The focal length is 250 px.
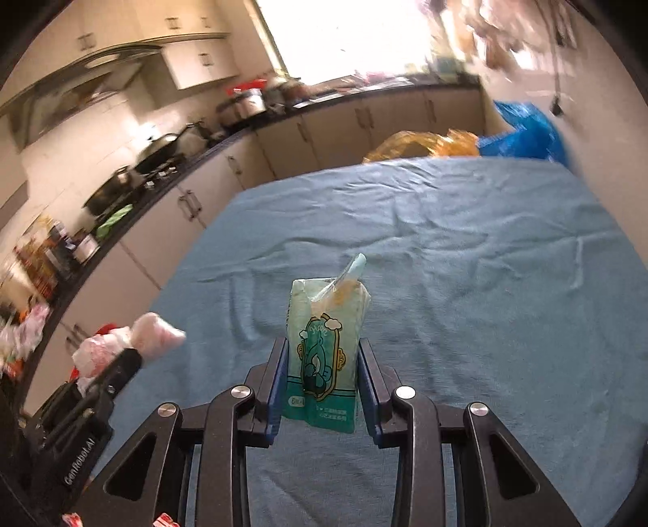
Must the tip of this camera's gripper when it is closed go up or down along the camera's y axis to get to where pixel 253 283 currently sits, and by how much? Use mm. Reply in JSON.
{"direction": "up", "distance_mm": 32}

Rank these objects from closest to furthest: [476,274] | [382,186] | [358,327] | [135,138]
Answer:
[358,327]
[476,274]
[382,186]
[135,138]

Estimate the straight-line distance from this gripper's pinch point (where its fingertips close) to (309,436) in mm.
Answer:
72

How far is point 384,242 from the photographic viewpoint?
0.26 meters

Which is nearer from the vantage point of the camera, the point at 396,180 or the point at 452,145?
the point at 396,180

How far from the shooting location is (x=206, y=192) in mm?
1118

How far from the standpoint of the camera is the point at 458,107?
3.108 ft

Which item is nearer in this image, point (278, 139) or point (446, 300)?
point (446, 300)

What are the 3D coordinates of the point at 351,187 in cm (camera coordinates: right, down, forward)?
(5.1, -14.6, 37.3)

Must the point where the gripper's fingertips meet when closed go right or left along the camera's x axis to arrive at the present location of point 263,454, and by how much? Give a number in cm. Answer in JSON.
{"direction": "left", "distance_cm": 4.1}

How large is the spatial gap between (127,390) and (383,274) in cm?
32.6

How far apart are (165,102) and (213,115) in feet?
1.64

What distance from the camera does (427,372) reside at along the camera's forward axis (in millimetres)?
151

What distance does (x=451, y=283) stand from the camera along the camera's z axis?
0.20 meters

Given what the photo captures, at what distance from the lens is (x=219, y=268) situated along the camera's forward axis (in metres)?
0.33

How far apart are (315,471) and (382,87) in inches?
61.20

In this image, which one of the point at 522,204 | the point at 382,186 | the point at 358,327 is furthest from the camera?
the point at 382,186

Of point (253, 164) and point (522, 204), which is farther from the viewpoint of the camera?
point (253, 164)

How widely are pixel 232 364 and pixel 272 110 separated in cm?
191.5

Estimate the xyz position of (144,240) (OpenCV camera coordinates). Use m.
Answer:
(-0.707, -0.160, 0.816)

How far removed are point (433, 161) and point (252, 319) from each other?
1.256ft

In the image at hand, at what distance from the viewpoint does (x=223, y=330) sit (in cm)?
24.0

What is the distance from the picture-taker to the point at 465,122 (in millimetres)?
993

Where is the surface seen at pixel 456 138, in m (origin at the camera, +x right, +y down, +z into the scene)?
(0.435, -0.448, 0.607)

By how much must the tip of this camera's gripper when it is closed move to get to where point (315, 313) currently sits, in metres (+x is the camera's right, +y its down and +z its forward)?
(-0.003, -0.021, -0.017)

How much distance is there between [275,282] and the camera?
26.7 centimetres

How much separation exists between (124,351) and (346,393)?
0.490 feet
